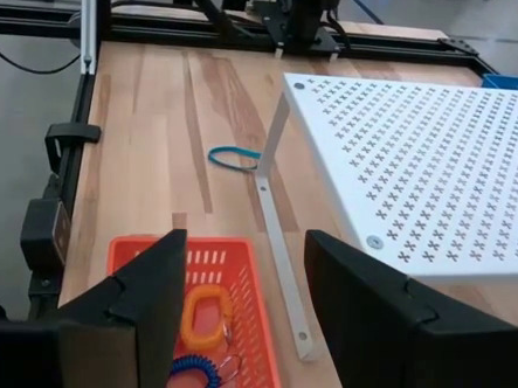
Vertical gripper aim correction toward the orange tray located at (222, 265) (wrist cam) = down
gripper advance to level with the orange tray located at (222, 265) = 17.7 cm
